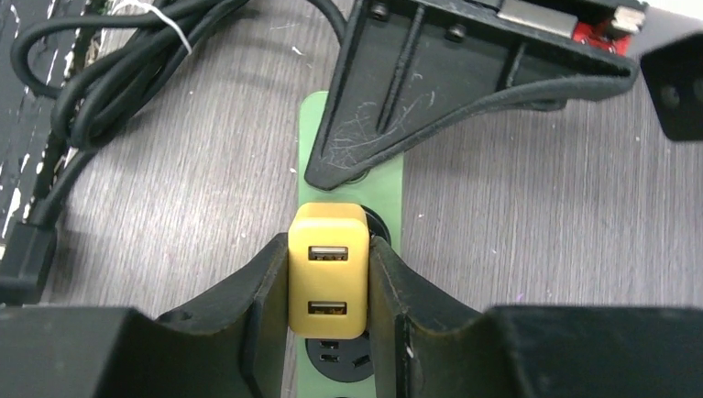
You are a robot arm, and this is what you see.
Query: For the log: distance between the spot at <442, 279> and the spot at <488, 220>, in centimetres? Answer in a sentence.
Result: The straight-line distance between the spot at <442, 279> and the spot at <488, 220> is 5.1 centimetres.
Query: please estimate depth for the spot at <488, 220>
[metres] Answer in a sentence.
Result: Looking through the camera, the spot at <488, 220> is about 0.268 metres away.
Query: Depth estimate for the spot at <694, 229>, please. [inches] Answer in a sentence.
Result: The distance between the lens and the spot at <694, 229> is 11.9 inches.
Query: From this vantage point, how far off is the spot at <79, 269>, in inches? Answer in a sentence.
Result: The range from the camera to the spot at <79, 269> is 8.4 inches.
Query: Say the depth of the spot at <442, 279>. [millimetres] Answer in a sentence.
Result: Relative to the camera, the spot at <442, 279> sits at a depth of 256 millimetres.
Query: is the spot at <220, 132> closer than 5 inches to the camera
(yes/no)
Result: no
